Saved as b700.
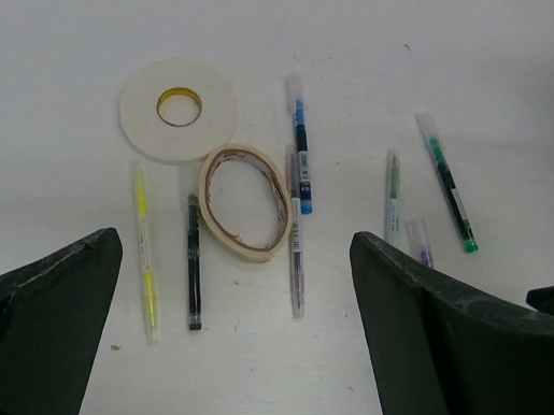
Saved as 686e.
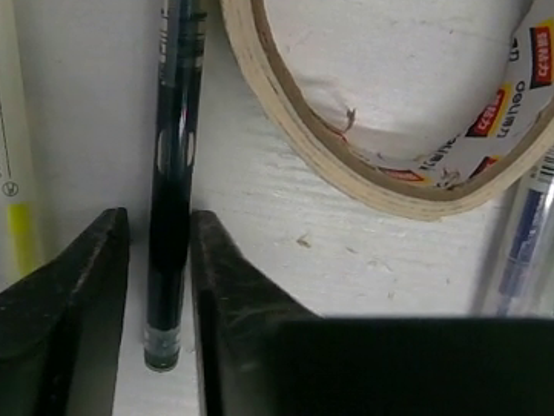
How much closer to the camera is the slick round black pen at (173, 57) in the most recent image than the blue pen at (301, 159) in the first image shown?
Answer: 0.262 m
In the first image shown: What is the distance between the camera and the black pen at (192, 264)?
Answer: 0.342 m
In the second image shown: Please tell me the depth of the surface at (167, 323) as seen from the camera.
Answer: 0.153 m
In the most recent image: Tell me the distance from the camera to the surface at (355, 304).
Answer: 0.167 m
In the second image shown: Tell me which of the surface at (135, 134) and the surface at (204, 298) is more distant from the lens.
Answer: The surface at (135, 134)
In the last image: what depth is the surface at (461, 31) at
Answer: 0.138 m
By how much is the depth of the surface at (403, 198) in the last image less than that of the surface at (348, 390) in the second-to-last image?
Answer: 0.201 m
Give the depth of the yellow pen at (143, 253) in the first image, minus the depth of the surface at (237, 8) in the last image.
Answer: 0.224 m
